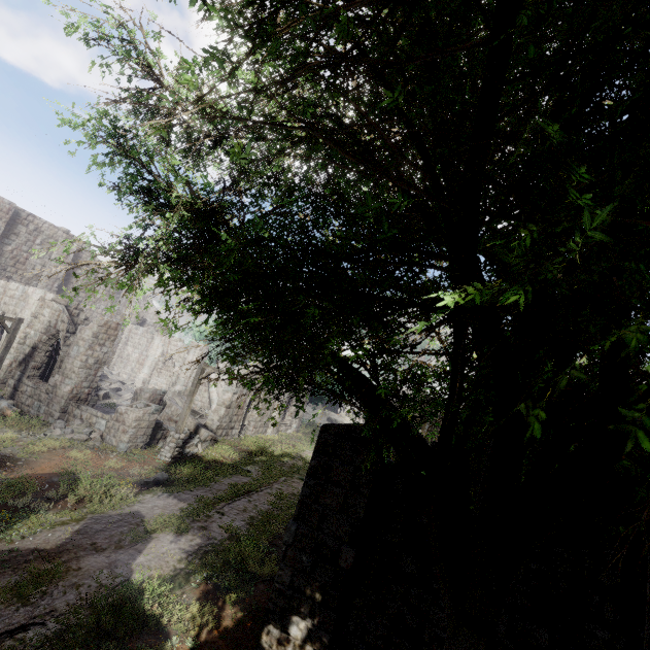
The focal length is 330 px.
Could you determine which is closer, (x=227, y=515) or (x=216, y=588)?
(x=216, y=588)

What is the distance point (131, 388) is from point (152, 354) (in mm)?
5501

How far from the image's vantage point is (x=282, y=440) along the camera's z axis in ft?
89.1

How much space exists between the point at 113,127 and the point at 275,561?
35.3ft

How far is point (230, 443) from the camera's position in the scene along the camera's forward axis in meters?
21.5

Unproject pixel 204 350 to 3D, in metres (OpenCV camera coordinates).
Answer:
(-12.14, 2.60, 33.17)

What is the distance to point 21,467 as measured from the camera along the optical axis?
11.1 metres

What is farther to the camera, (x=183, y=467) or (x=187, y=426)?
(x=187, y=426)

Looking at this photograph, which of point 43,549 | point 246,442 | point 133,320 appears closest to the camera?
point 43,549

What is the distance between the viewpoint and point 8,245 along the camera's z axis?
25.6m

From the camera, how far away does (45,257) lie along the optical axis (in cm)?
2794

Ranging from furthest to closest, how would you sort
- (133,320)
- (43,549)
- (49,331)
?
(133,320) → (49,331) → (43,549)

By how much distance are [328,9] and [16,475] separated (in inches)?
578

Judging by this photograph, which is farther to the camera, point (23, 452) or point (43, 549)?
point (23, 452)

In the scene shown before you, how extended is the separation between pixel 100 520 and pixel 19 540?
1.76 metres

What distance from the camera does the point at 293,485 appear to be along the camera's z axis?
1673 centimetres

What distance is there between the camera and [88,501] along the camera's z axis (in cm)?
1019

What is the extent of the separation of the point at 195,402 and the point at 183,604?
26.1m

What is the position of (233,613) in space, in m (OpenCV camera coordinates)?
(-2.06, 6.47, 7.40)

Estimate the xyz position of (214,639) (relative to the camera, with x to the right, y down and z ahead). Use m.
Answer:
(-2.21, 6.28, 6.60)

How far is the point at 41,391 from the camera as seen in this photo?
17755 mm

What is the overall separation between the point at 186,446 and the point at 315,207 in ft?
58.1

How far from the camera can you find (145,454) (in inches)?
607
